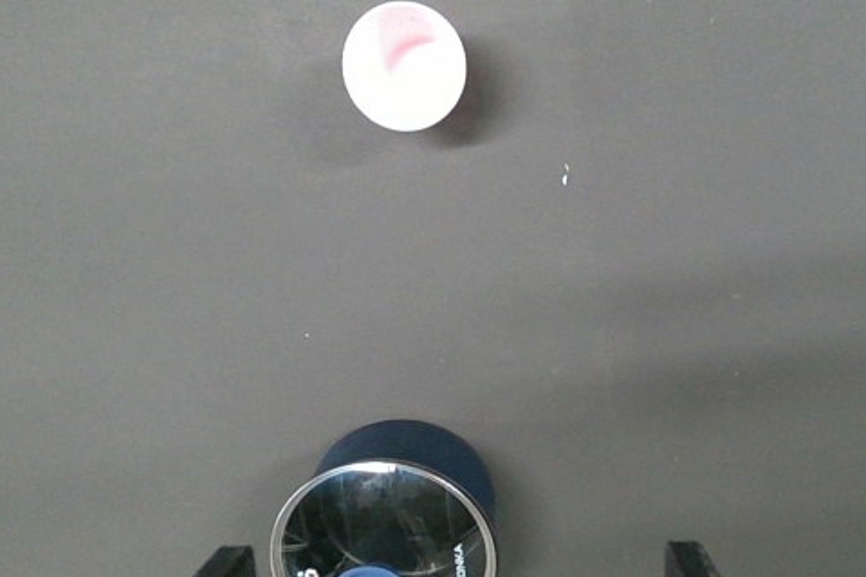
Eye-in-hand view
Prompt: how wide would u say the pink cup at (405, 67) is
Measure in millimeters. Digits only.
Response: 77

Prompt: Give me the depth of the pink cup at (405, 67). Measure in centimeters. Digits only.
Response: 50

